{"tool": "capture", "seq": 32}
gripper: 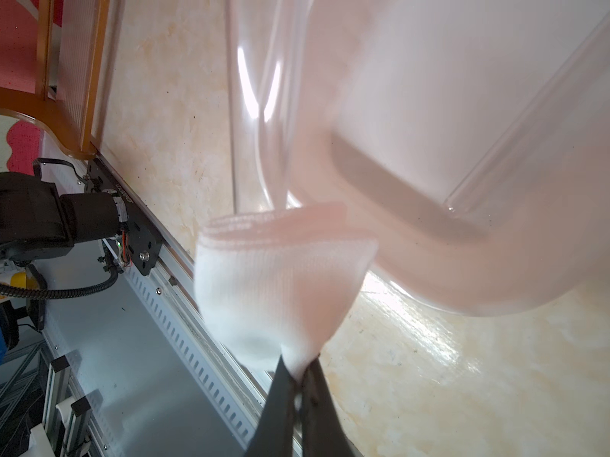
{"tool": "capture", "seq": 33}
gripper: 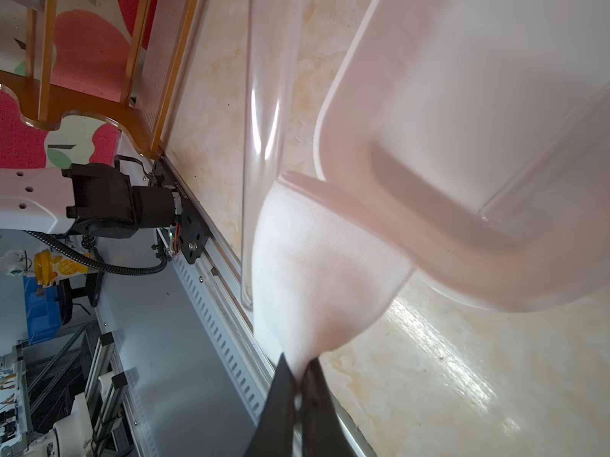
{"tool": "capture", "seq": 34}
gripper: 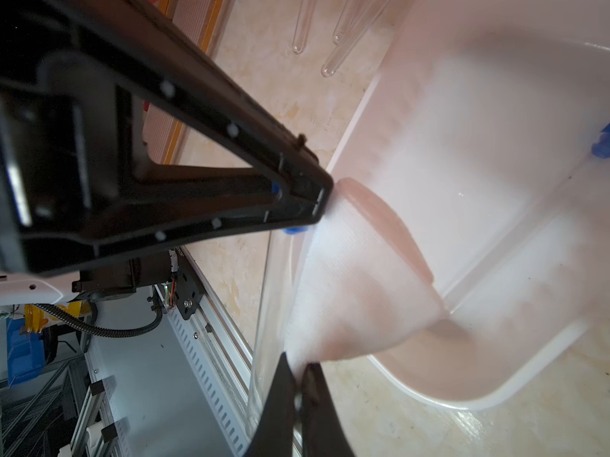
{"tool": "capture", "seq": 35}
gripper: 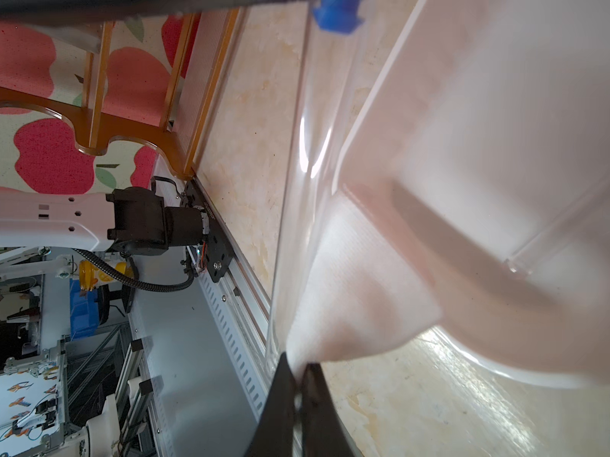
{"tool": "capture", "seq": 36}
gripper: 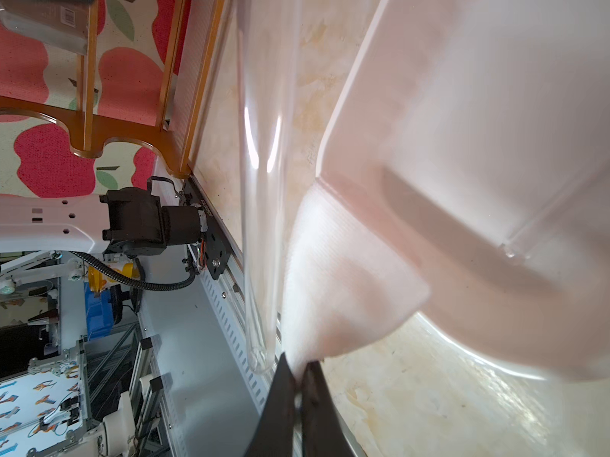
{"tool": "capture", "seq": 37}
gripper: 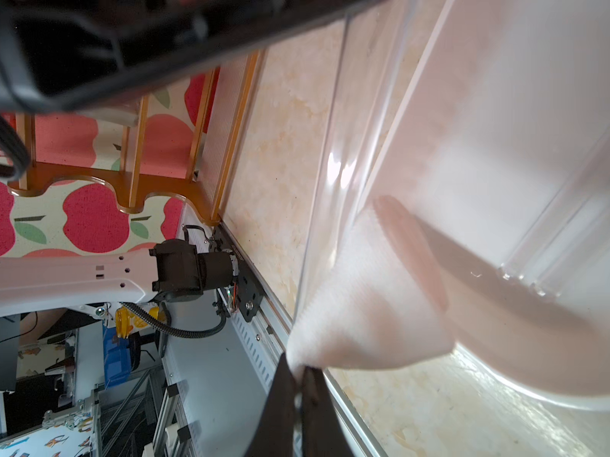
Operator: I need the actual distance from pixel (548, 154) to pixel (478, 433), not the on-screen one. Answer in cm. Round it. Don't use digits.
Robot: twenty centimetres
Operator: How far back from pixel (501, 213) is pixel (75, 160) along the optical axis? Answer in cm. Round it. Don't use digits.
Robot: thirty-one centimetres
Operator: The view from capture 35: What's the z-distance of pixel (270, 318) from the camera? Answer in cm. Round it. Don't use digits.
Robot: thirty-four centimetres
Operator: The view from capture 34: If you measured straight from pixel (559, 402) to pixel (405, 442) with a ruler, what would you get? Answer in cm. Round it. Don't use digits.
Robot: twelve centimetres
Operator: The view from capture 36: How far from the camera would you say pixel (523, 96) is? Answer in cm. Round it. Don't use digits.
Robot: fifteen centimetres
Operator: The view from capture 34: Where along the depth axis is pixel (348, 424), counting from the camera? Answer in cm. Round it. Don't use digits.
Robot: twenty-seven centimetres
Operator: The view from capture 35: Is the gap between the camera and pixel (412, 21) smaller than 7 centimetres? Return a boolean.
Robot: false
